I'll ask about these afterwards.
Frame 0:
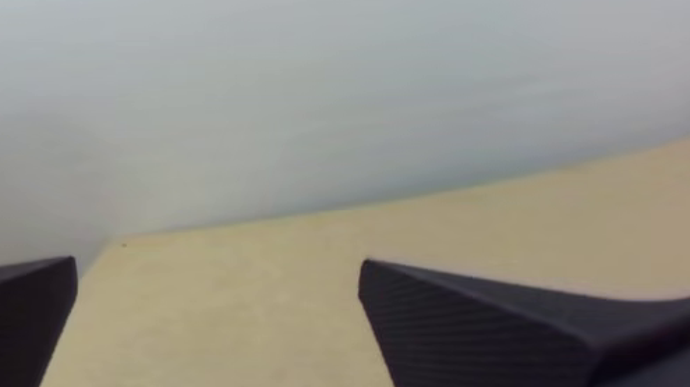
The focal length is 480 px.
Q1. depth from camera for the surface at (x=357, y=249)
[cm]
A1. 39.9

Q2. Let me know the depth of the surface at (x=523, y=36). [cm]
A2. 57.8

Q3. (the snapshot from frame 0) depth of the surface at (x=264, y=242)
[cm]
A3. 42.5

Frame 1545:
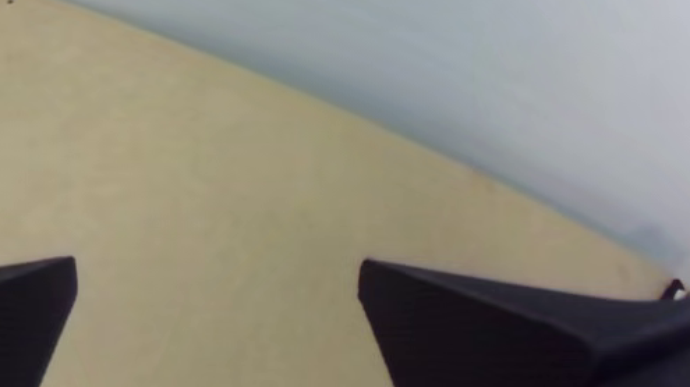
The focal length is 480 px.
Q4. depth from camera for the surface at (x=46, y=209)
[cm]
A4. 32.5

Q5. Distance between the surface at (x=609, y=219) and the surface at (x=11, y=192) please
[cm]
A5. 80.1

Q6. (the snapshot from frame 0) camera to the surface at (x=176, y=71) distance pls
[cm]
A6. 51.1

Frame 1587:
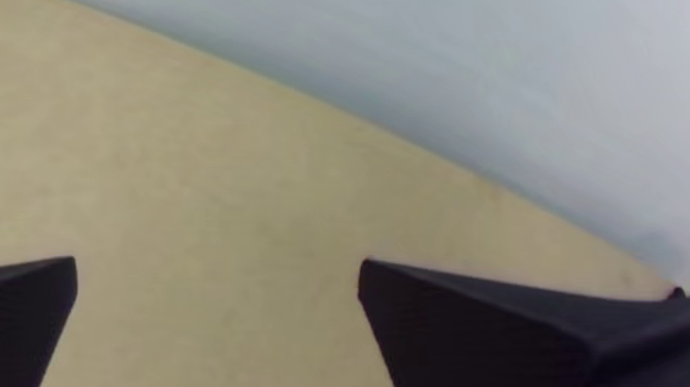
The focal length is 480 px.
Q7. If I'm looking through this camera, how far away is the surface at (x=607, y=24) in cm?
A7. 38.9

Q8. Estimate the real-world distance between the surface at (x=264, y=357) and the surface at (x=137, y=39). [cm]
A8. 30.4

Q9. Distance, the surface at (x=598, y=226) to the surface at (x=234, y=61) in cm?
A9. 59.4

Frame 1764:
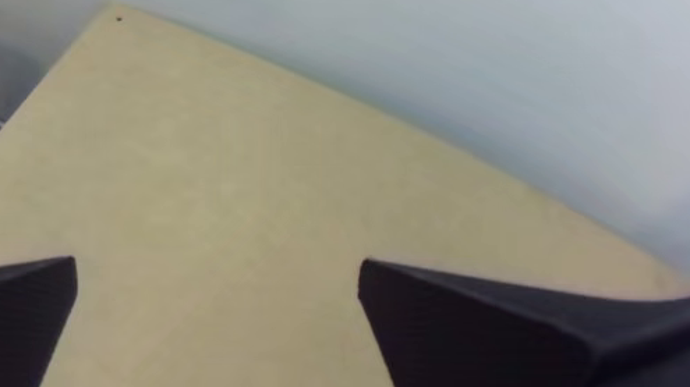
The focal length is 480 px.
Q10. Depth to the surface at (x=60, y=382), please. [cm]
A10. 28.7

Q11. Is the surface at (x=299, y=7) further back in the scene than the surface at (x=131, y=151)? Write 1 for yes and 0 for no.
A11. 1

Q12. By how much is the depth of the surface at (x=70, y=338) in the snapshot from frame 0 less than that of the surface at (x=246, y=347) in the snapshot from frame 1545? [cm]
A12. 6.4

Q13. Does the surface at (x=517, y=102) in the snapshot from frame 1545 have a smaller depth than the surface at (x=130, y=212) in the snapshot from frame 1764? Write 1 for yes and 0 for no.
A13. 0

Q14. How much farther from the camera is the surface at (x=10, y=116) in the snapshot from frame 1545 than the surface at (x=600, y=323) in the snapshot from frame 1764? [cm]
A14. 28.0

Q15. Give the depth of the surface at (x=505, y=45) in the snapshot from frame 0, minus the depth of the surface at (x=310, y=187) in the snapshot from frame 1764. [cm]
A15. 10.5

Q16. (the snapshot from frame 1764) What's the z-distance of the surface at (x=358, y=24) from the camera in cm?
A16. 50.3

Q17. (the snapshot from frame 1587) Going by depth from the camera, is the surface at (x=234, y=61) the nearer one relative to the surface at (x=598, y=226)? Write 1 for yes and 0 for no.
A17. 1

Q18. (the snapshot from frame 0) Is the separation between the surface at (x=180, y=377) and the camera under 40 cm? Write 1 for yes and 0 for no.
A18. 1

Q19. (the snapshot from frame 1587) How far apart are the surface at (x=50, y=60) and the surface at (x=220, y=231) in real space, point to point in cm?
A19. 21.5

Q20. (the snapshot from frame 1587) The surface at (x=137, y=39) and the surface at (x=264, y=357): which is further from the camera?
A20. surface at (x=137, y=39)

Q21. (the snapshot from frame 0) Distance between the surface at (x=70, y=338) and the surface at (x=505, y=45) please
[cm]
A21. 57.3

